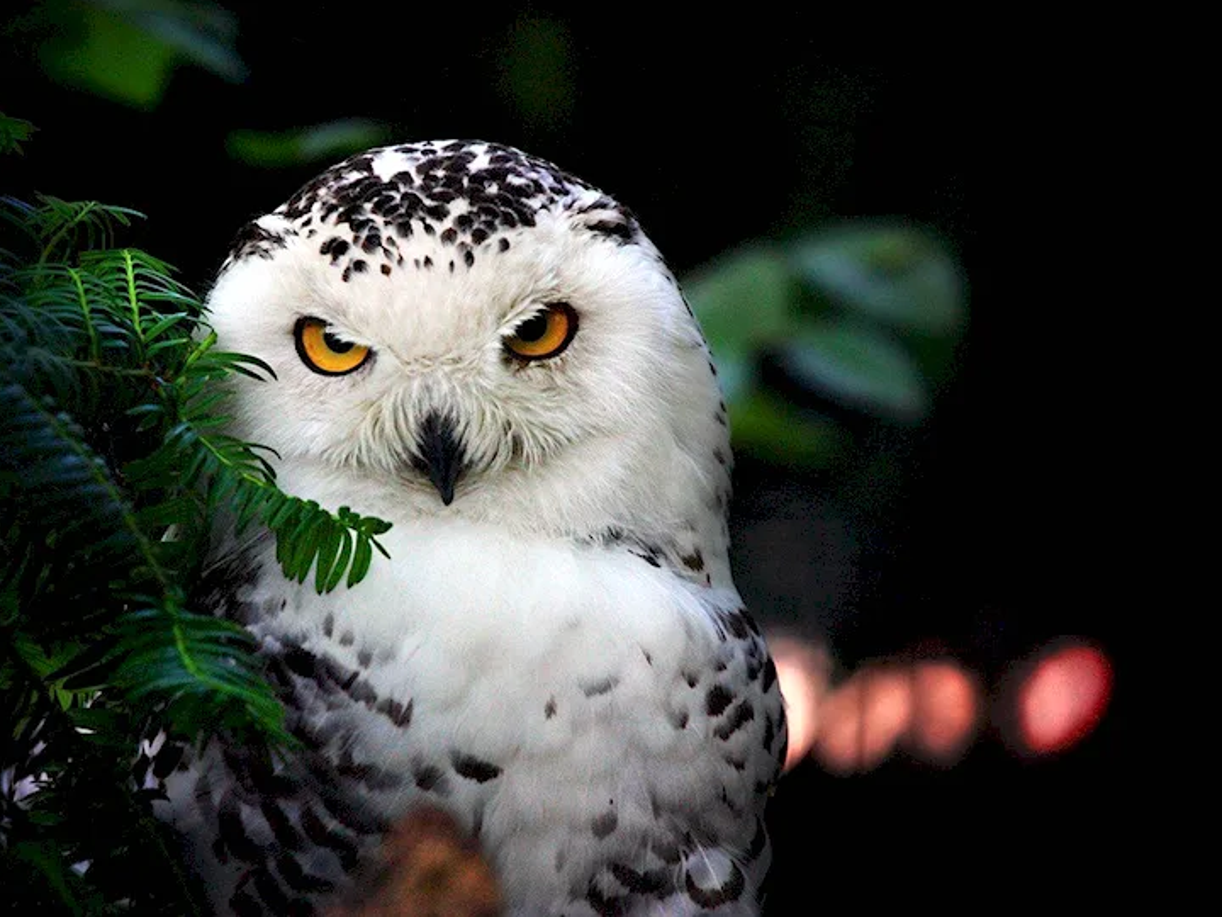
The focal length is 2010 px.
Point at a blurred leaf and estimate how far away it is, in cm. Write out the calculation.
Location: (133, 38)
Endpoints: (26, 24), (235, 45)
Size in pixels = √((235 − 26)² + (45 − 24)²) = 210 px
Actual size ≈ 7.5 cm
Distance from the camera = focal length × actual size ÷ size in pixels = 2010 × 7.5 ÷ 210 = 71.8 cm
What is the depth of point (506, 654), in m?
0.591
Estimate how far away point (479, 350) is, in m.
0.617
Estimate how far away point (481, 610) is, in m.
0.595
